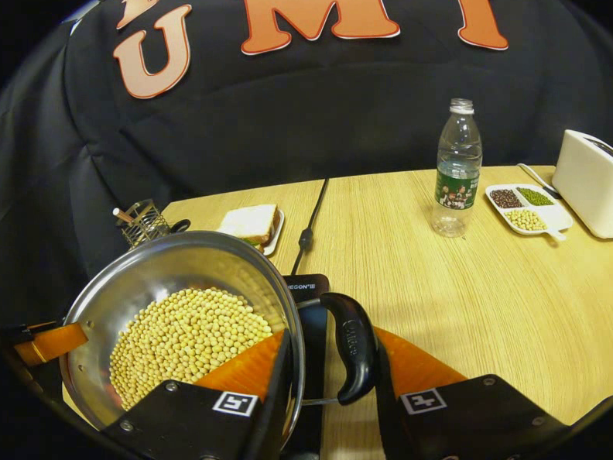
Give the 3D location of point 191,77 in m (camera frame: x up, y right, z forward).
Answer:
(0.426, -0.300, 0.460)

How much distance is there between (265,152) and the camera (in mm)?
604

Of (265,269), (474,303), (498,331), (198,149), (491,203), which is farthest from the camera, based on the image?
(198,149)

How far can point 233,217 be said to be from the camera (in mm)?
421

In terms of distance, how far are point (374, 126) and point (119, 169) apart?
0.786 meters

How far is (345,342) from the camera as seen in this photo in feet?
0.350

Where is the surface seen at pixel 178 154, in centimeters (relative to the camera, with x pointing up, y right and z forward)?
(24.0, -37.2, 61.5)

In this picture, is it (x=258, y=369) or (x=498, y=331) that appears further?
(x=498, y=331)

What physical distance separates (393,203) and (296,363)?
400 millimetres

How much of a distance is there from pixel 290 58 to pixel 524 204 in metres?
0.592

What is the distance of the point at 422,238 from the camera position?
1.151 feet

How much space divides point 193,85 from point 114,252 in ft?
2.312

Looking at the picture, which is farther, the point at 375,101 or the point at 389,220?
the point at 375,101

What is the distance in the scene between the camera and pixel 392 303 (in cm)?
27.6

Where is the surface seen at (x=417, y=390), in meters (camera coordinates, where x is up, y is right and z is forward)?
(-0.068, 0.039, 0.066)

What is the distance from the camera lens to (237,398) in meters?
0.065

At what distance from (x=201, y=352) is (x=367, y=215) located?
1.165ft

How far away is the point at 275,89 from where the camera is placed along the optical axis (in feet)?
1.598

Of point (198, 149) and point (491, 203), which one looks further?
point (198, 149)

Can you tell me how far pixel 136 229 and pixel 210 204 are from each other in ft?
0.675

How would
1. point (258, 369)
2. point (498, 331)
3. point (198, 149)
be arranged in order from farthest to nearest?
point (198, 149)
point (498, 331)
point (258, 369)

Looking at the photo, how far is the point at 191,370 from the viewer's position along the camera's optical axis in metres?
0.153

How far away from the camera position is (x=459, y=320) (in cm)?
22.6
